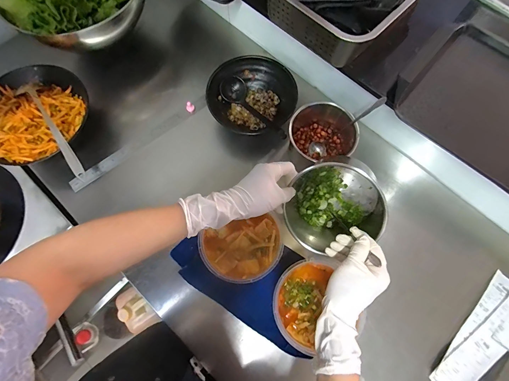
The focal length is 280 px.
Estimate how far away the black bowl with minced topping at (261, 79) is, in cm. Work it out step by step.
Opposite edges: (205, 95), (298, 95)
Physical size ≈ 20.9 cm
Size in pixels = 298 - 205 = 93 px
Distance = focal length * physical size / size in pixels = 280 * 20.9 / 93 = 62.9 cm
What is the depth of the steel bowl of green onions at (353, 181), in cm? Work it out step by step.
Opposite edges: (282, 208), (387, 208)
Physical size ≈ 19.9 cm
Size in pixels = 387 - 282 = 105 px
Distance = focal length * physical size / size in pixels = 280 * 19.9 / 105 = 53.1 cm
